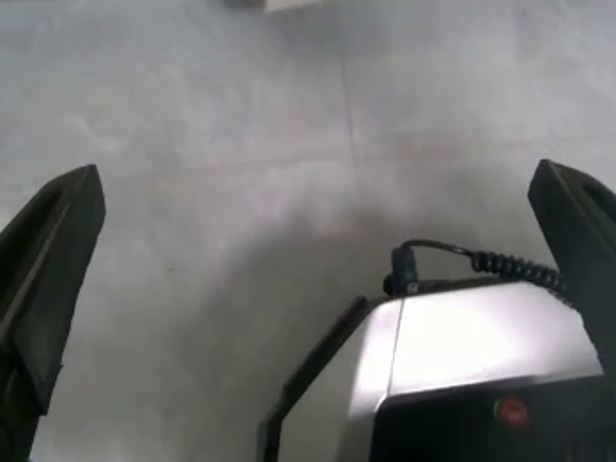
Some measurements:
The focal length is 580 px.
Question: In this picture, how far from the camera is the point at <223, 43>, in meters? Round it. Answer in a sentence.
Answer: From the lens, the point at <223, 43> is about 0.83 m away.

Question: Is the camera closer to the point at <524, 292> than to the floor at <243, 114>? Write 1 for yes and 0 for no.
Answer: 1

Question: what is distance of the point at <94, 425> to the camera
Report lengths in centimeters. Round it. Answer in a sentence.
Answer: In camera coordinates, the point at <94, 425> has a depth of 73 cm.

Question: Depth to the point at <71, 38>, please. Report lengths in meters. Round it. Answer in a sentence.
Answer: Measured from the camera, the point at <71, 38> is 0.79 m away.

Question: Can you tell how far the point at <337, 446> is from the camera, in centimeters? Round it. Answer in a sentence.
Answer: Seen from the camera, the point at <337, 446> lies at a depth of 54 cm.

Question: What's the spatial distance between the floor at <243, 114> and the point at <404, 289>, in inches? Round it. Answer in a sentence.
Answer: In the real scene, the floor at <243, 114> and the point at <404, 289> are separated by 15 in, point to point.

